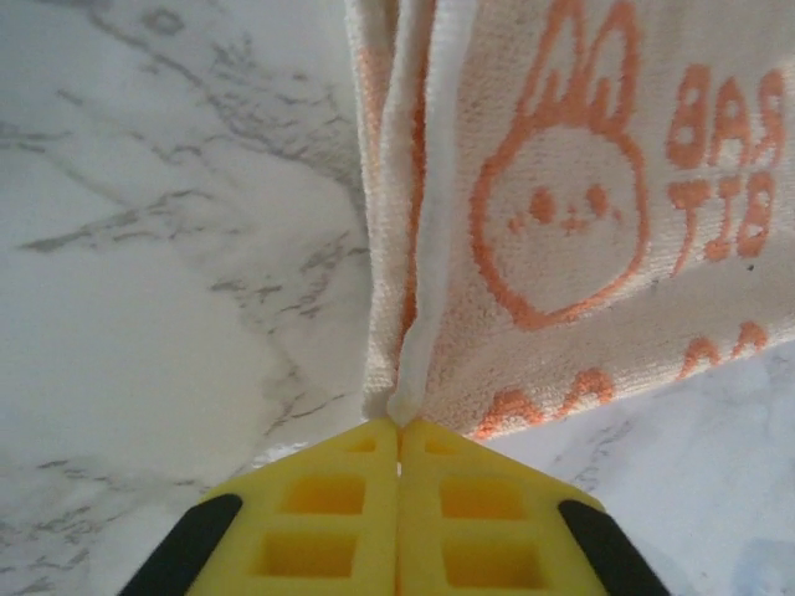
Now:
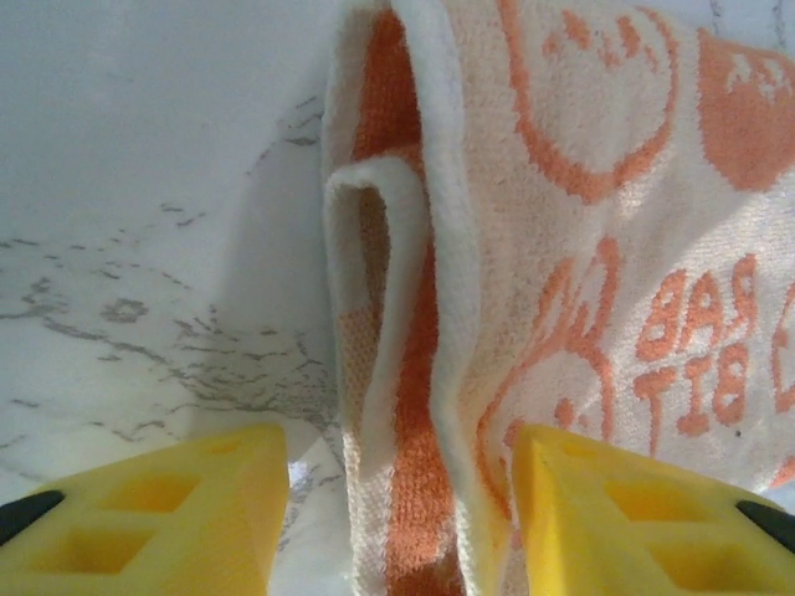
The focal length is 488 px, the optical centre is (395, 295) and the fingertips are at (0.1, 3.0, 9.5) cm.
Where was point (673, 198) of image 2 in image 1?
out of view
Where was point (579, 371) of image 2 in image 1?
[608, 156]
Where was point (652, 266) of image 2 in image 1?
[675, 47]
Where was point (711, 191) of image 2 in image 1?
out of view
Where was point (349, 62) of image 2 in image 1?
out of view
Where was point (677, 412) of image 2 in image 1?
[709, 233]
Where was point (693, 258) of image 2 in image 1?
[716, 55]
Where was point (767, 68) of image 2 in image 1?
out of view
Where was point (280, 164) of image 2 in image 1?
out of view
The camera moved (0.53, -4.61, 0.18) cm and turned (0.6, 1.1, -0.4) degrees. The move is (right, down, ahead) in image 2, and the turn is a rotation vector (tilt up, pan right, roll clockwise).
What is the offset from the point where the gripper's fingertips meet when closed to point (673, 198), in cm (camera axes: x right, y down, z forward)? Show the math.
Match in image 1: out of view, so can't triangulate
Depth ≈ 11.1 cm
Right of the camera = (x − centre x) × depth ÷ focal length = (673 − 395) × 11.1 ÷ 488 = 6.3 cm
Down from the camera = (y − centre y) × depth ÷ focal length = (198 − 295) × 11.1 ÷ 488 = -2.2 cm
From the fingertips = (right, down, depth) − fingertips = (6.3, -2.2, 11.1) − (0.1, 3.0, 9.5) = (6.2, -5.2, 1.6) cm
Between the fingers? no
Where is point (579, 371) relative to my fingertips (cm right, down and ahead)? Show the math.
Match in image 1: (608, 156)
Lens distortion: small
Corrected for the turn = (608, 156) rotated by (-0.6, -1.1, 0.4) degrees = (597, 164)
Disparity in y = 164 − 371 = -207 px
Pixels from centre = 164 − 295 = -131 px
Depth = (focal length × move down − pixels from centre × move ahead) ÷ disparity = (488 × (-4.61) − (-131) × 0.18) ÷ (-207) = (-2249.68 − (-23.58)) ÷ (-207) = -2226.1 ÷ (-207) = 10.8 cm
Right of the camera = (x − centre x) × depth ÷ focal length = (579 − 395) × 10.8 ÷ 488 = 4.1 cm
Down from the camera = (y − centre y) × depth ÷ focal length = (371 − 295) × 10.8 ÷ 488 = 1.7 cm
From the fingertips = (right, down, depth) − fingertips = (4.1, 1.7, 10.8) − (0.1, 3.0, 9.5) = (4.0, -1.3, 1.3) cm
Between the fingers? no
